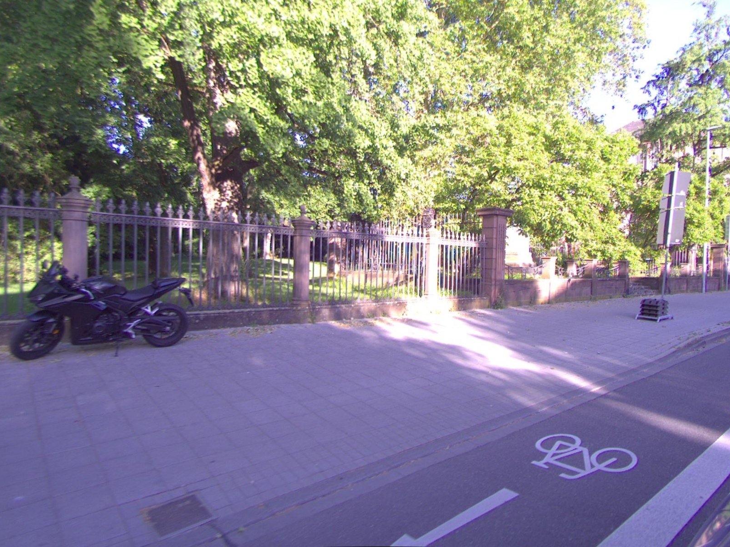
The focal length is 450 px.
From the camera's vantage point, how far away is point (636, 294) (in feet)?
59.9

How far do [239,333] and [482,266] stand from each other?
299 inches

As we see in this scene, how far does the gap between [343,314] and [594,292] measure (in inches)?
437

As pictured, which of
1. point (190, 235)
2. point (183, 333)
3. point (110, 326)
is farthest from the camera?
point (190, 235)

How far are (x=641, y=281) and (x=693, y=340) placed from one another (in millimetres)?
14817

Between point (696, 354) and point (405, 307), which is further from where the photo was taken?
point (405, 307)

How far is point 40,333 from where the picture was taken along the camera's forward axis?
5.48m

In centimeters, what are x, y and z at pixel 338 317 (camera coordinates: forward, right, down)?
(933, -54, 87)

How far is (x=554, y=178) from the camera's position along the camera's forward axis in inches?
516

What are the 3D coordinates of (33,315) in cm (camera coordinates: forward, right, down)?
(534, -379, 46)

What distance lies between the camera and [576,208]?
12453 mm

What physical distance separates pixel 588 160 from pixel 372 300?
8.24 meters

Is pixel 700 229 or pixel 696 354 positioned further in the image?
pixel 700 229

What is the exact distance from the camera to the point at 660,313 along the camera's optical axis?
11.3 m

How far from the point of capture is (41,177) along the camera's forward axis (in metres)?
19.3

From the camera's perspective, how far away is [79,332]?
5677 millimetres

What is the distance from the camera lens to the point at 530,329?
9258mm

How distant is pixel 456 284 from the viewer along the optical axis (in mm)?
13684

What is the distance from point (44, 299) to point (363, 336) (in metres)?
4.42

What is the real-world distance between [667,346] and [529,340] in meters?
2.61

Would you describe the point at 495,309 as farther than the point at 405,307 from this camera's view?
Yes

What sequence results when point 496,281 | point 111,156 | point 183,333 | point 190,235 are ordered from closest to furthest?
point 183,333, point 190,235, point 496,281, point 111,156

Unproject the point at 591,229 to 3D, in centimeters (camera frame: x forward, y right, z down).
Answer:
(1365, 695, -129)
